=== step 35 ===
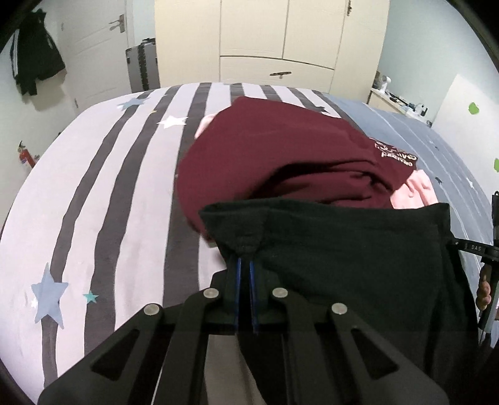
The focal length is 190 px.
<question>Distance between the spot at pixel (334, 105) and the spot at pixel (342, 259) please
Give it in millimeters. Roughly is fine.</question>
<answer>566 mm</answer>
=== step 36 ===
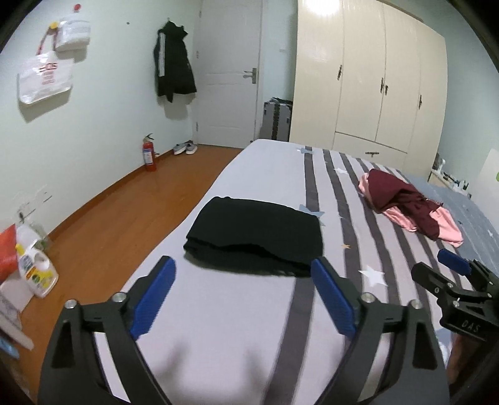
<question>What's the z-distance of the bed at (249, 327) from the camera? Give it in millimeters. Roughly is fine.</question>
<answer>243 mm</answer>
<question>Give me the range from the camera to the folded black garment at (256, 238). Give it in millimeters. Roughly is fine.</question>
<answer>345 mm</answer>
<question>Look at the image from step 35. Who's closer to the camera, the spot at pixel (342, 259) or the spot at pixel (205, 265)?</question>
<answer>the spot at pixel (342, 259)</answer>
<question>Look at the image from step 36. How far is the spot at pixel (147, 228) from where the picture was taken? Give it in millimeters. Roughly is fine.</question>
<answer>1091 mm</answer>
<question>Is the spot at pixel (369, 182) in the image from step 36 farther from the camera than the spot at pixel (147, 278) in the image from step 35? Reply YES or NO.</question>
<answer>YES</answer>
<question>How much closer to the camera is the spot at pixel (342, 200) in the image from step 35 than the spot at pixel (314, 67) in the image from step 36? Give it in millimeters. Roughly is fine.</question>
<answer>1037 mm</answer>
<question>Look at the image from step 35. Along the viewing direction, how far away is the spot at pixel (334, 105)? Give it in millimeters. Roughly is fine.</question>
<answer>511 mm</answer>
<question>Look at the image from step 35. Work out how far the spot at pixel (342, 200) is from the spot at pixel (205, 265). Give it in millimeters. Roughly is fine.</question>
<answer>149 mm</answer>
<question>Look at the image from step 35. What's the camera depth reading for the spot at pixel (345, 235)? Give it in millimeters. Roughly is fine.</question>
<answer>142 mm</answer>
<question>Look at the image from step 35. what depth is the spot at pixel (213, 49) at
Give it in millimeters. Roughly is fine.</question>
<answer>870 mm</answer>
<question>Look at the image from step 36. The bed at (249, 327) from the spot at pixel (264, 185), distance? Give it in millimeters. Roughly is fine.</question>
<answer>446 mm</answer>
